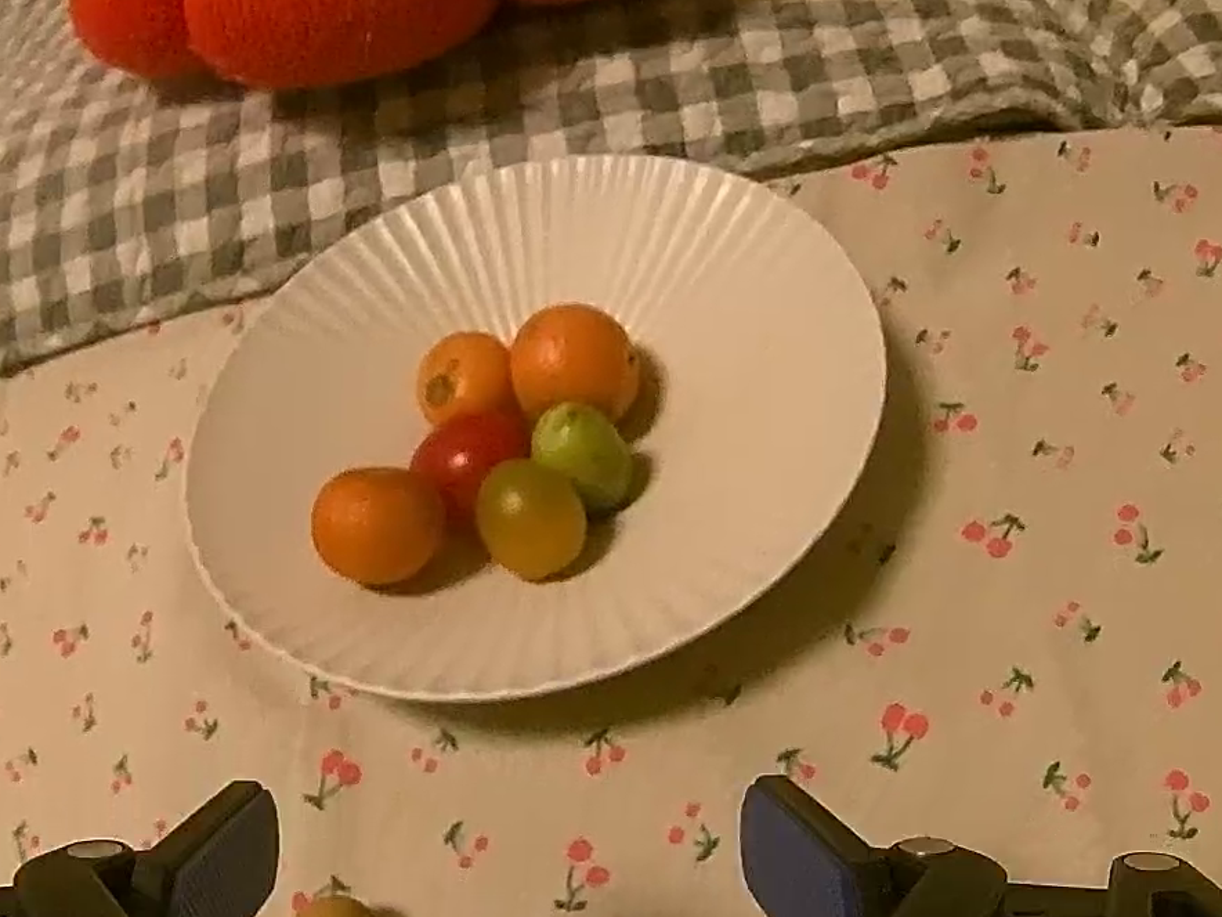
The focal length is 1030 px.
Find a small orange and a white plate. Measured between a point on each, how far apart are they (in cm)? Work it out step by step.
Small orange: pixel (375, 522), depth ≈ 27.4 cm
White plate: pixel (759, 321), depth ≈ 30.8 cm
Offset in the image plane ≈ 13.0 cm
Depth offset = 30.8 − 27.4 = 3.4 cm
Total distance = √(offset in the image plane² + depth offset²) = √(13.0² + 3.4²) = 13.4 cm
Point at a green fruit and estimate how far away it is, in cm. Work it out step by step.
Location: (575, 440)
Edge pixels: (544, 415), (631, 491)
Apparent size = √((631 − 544)² + (491 − 415)²) = 116 px
True size ≈ 3.3 cm
Distance = focal length × true size ÷ apparent size = 1030 × 3.3 ÷ 116 = 29.3 cm
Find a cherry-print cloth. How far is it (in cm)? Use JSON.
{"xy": [1204, 552], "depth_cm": 24.4}
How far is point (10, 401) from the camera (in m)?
0.447
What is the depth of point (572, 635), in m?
0.255
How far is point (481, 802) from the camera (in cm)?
26.9
